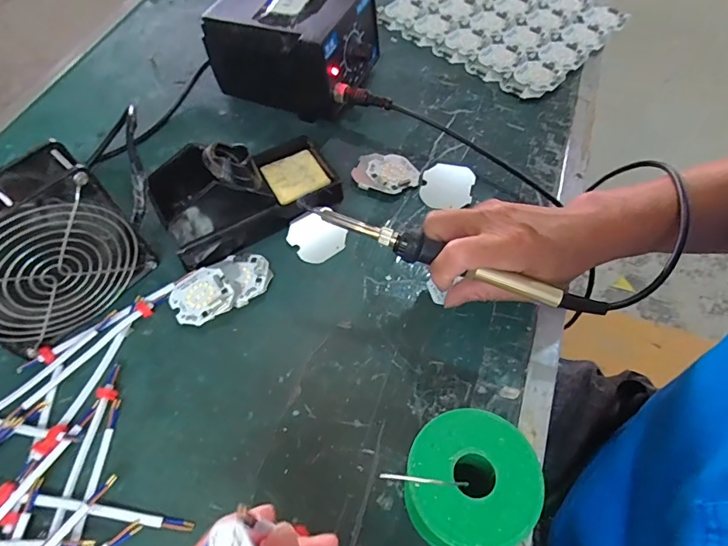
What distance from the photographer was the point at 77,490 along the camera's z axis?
0.968 feet

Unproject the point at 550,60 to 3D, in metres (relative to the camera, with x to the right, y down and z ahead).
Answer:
(0.207, -0.236, 0.499)

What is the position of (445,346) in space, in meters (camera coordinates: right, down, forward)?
(0.063, 0.056, 0.344)

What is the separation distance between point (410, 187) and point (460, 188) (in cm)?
4.6

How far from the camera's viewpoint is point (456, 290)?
0.329 m

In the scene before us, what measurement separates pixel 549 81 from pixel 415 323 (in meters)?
0.320

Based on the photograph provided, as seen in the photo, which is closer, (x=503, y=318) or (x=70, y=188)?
(x=70, y=188)

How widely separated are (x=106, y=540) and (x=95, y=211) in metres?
0.211

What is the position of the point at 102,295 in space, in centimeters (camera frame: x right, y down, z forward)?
(-20.3, 1.7, 35.0)

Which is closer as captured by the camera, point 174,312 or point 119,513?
point 119,513

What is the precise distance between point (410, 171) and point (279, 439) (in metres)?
0.264

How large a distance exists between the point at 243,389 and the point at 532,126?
0.376 metres

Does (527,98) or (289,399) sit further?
(527,98)

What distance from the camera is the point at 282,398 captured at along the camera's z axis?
1.071 ft

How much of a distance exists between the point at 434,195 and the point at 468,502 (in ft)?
0.864

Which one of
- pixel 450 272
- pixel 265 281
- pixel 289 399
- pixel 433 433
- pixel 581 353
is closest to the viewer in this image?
pixel 433 433

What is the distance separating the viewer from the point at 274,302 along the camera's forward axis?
1.186 ft

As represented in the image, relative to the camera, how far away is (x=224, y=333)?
35.0 centimetres

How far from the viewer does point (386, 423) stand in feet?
1.035

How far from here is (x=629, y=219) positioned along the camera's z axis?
1.021ft

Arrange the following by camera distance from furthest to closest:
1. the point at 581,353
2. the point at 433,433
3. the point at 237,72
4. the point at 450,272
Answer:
the point at 581,353
the point at 237,72
the point at 450,272
the point at 433,433

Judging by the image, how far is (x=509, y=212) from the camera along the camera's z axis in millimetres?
297

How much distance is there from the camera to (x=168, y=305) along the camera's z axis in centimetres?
36.0
